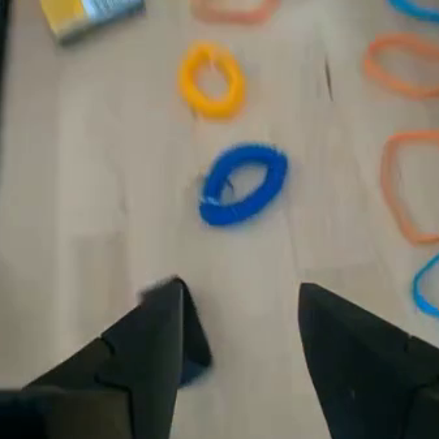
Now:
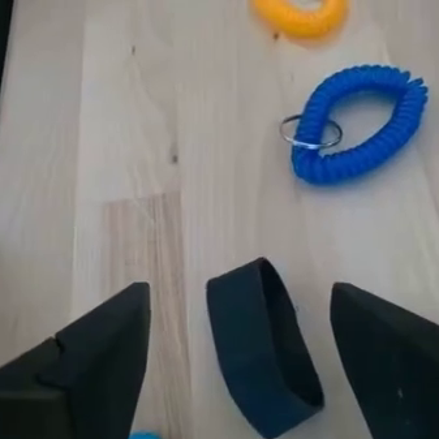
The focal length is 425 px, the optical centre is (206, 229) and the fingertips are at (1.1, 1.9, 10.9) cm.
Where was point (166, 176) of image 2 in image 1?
[118, 220]
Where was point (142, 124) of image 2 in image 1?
[102, 182]
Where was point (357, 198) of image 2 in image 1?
[242, 235]
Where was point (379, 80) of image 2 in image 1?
[258, 153]
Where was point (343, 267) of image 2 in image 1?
[230, 281]
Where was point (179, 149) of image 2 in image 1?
[126, 201]
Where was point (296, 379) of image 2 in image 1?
[195, 353]
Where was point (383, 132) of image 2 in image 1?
[259, 191]
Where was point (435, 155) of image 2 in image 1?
[293, 205]
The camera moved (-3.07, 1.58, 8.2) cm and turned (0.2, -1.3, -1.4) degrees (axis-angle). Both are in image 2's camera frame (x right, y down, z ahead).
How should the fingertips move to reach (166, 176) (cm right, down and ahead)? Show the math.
In image 1: (118, 220)
Lens distortion: small
With the camera's turn undone = (118, 220) rotated by (-0.2, 1.3, 1.4) degrees = (128, 220)
Shift in y = 220 - 176 = 44 px
Pixels from centre = 220 - 229 = -9 px
Depth = (focal length * move down - pixels from centre * move ahead) / shift = (425 * 1.58 - (-9) * 8.2) / 44 = (671.5 - (-73.8)) / 44 = 745.3 / 44 = 16.9 cm
Right of the camera = (x - centre x) * depth / focal length = (166 - 206) * 16.9 / 425 = -1.6 cm
Down from the camera = (y - centre y) * depth / focal length = (176 - 229) * 16.9 / 425 = -2.1 cm
Offset = (right, down, depth) - fingertips = (-1.6, -2.1, 16.9) - (1.1, 1.9, 10.9) = (-2.7, -4.0, 6.0) cm
Between the fingers? no
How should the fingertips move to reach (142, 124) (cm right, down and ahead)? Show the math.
In image 1: (102, 182)
Lens distortion: small
With the camera's turn undone = (102, 182) rotated by (-0.2, 1.3, 1.4) degrees = (113, 181)
Shift in y = 181 - 124 = 57 px
Pixels from centre = 181 - 229 = -48 px
Depth = (focal length * move down - pixels from centre * move ahead) / shift = (425 * 1.58 - (-48) * 8.2) / 57 = (671.5 - (-393.6)) / 57 = 1065.1 / 57 = 18.7 cm
Right of the camera = (x - centre x) * depth / focal length = (142 - 206) * 18.7 / 425 = -2.8 cm
Down from the camera = (y - centre y) * depth / focal length = (124 - 229) * 18.7 / 425 = -4.6 cm
Offset = (right, down, depth) - fingertips = (-2.8, -4.6, 18.7) - (1.1, 1.9, 10.9) = (-3.9, -6.5, 7.8) cm
Between the fingers? no
